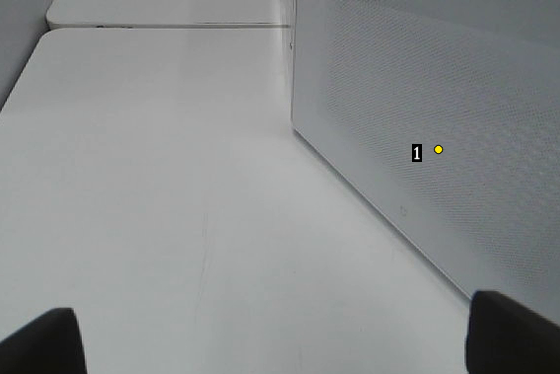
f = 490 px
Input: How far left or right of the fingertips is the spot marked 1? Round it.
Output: 12 centimetres to the right
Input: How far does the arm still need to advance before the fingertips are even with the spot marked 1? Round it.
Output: 25 centimetres
